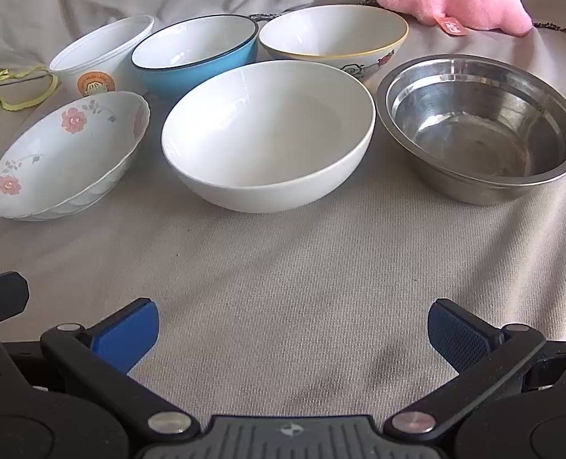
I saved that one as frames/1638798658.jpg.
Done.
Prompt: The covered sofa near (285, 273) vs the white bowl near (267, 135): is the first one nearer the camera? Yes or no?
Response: Yes.

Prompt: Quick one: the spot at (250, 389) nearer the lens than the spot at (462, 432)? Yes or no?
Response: No.

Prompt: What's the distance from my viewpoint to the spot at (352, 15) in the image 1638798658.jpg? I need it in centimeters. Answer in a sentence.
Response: By my estimate, the spot at (352, 15) in the image 1638798658.jpg is 43 cm from the camera.

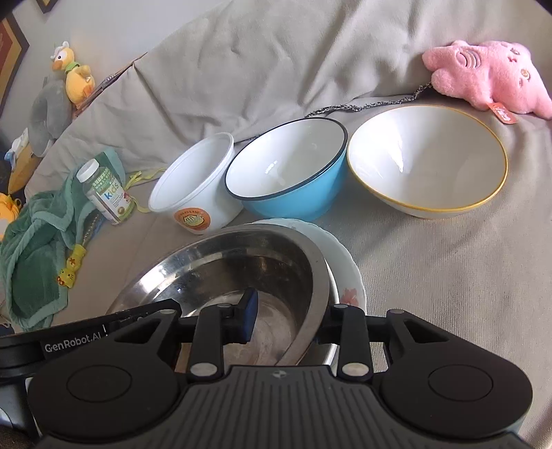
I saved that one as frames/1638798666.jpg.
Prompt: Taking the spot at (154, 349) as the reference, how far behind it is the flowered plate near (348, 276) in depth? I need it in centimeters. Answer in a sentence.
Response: Behind the spot at (154, 349), at a greater camera distance, sits the flowered plate near (348, 276), by 13 cm.

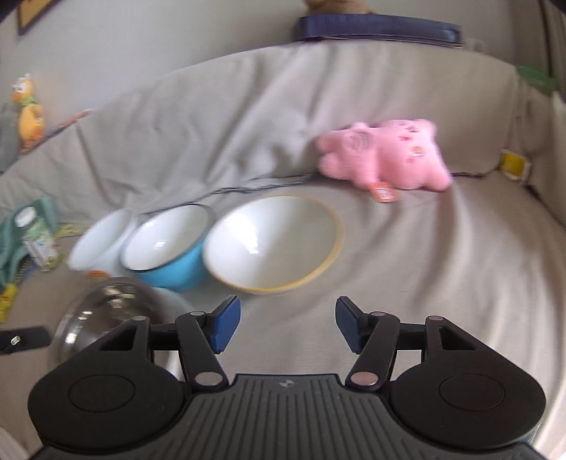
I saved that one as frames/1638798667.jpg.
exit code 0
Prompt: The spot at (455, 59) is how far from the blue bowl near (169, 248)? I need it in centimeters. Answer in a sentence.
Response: The Euclidean distance from the blue bowl near (169, 248) to the spot at (455, 59) measures 68 cm.

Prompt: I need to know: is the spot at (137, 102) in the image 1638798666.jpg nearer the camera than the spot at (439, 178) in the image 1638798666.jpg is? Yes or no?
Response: No.

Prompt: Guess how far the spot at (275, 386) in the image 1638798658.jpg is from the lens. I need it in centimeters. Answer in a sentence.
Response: From the lens, the spot at (275, 386) in the image 1638798658.jpg is about 24 cm away.

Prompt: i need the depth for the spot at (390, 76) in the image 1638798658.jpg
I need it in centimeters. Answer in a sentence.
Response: The spot at (390, 76) in the image 1638798658.jpg appears at a camera distance of 32 cm.

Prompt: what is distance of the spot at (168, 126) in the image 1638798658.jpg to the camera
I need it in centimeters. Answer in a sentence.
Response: The camera sees the spot at (168, 126) in the image 1638798658.jpg at a depth of 31 cm.

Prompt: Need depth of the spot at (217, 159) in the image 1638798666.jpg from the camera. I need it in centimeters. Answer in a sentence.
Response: The range from the camera to the spot at (217, 159) in the image 1638798666.jpg is 36 cm.

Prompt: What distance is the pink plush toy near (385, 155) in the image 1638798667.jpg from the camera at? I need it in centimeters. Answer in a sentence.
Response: The distance between the camera and the pink plush toy near (385, 155) in the image 1638798667.jpg comes out to 42 cm.

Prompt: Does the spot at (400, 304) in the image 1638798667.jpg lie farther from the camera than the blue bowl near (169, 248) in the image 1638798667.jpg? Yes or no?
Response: No.

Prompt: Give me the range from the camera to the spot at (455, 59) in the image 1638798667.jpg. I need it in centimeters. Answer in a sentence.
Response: The depth at the spot at (455, 59) in the image 1638798667.jpg is 39 cm.

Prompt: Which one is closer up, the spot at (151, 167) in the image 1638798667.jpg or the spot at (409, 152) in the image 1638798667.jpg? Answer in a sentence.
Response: Out of the spot at (151, 167) in the image 1638798667.jpg and the spot at (409, 152) in the image 1638798667.jpg, closest to the camera is the spot at (409, 152) in the image 1638798667.jpg.

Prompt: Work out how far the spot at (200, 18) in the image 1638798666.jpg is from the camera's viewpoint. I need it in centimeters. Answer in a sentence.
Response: From the lens, the spot at (200, 18) in the image 1638798666.jpg is about 35 cm away.

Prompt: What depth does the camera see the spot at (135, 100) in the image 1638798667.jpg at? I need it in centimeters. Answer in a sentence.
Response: The distance from the camera to the spot at (135, 100) in the image 1638798667.jpg is 44 cm.

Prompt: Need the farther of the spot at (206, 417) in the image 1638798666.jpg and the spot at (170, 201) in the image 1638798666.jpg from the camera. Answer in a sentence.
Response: Of the spot at (206, 417) in the image 1638798666.jpg and the spot at (170, 201) in the image 1638798666.jpg, the one with the larger depth is the spot at (170, 201) in the image 1638798666.jpg.

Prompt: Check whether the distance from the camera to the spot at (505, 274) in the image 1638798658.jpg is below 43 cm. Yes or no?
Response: Yes.

